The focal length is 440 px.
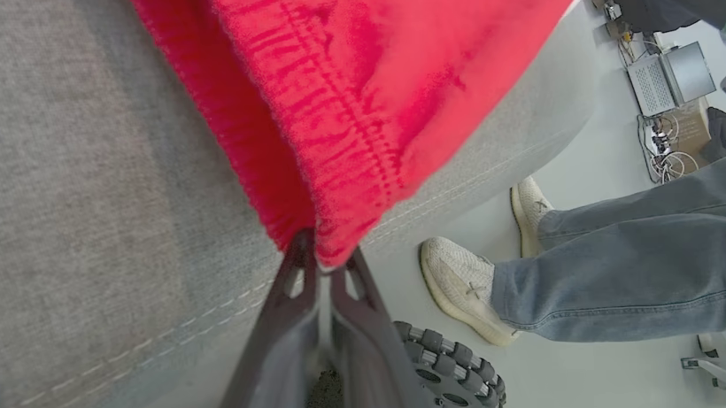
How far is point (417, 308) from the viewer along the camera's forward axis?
0.70 meters

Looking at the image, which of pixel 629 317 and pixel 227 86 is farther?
pixel 629 317

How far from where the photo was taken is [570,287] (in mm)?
666

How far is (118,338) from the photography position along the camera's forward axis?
92 millimetres

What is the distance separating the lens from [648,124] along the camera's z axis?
7.941 feet

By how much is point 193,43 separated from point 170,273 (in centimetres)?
5.7

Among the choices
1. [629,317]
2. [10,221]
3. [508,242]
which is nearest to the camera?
[10,221]

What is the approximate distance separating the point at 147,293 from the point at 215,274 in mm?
19

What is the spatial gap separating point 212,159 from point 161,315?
43 millimetres

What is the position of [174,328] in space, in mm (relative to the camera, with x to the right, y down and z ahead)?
(-48, 32, 104)

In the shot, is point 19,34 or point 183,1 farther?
point 183,1

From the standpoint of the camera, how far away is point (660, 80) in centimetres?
241.8

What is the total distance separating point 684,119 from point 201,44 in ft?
9.57

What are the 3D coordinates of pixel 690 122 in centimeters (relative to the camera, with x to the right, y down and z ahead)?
(170.0, -42.3, 243.5)

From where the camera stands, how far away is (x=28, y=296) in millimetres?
77

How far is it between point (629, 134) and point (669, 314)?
201.9cm

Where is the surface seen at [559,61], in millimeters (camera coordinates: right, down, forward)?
(157, -115, 373)

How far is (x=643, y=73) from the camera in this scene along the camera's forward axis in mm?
2462

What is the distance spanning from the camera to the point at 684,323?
59.1 centimetres

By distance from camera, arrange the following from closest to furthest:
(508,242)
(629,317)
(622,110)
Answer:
(629,317) → (508,242) → (622,110)

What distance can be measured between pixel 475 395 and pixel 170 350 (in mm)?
408

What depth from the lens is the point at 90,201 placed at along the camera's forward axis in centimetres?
8.7

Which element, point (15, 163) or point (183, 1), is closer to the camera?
point (15, 163)
